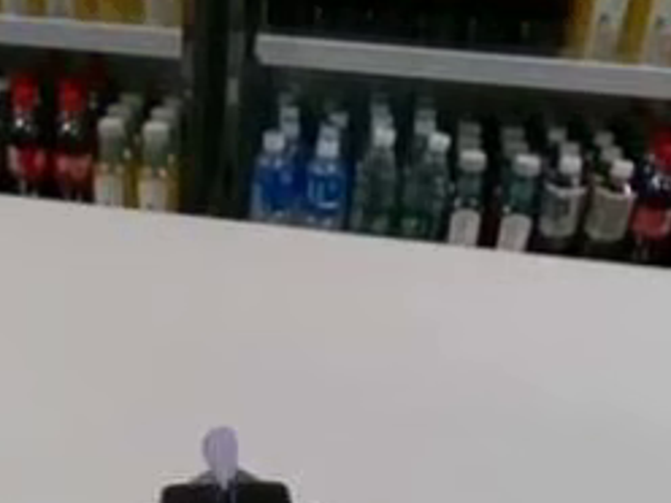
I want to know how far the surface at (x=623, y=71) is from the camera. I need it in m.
1.313 m
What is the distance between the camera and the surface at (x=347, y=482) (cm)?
36.0 cm
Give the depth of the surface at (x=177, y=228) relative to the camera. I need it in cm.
54.9 cm
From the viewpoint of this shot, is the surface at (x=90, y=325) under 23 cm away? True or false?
false
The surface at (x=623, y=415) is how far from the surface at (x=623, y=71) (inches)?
38.4 in
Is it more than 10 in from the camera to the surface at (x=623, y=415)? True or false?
true
